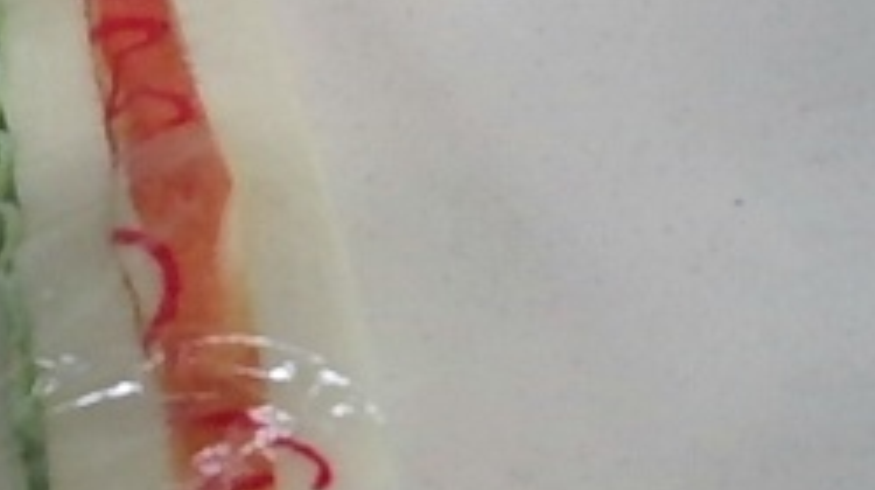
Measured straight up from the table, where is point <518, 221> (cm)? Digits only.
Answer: 0.0
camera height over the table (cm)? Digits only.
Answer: 19.6
